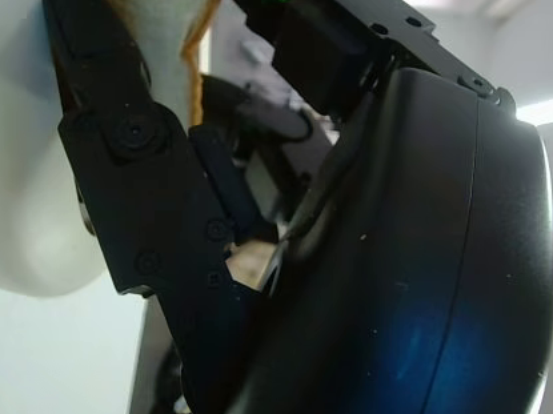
<question>farther from camera: point x=356, y=222 than point x=76, y=314? (Y/N)</question>
<answer>N.</answer>
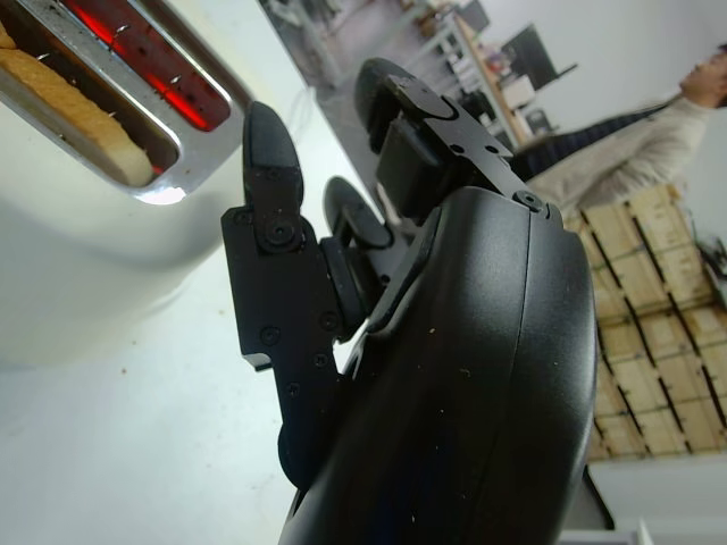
<question>farther from camera: point x=193, y=418 than point x=651, y=301? (Y/N)</question>
<answer>N.</answer>
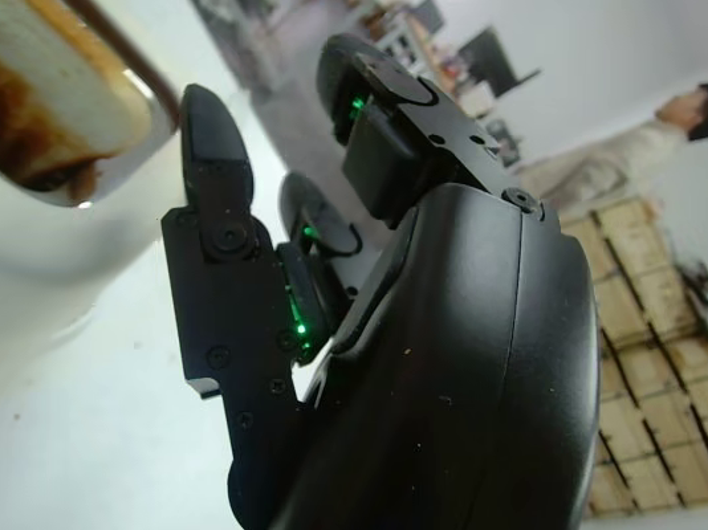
<question>farther from camera: point x=692, y=272 than point x=446, y=111? (Y/N)</question>
<answer>Y.</answer>
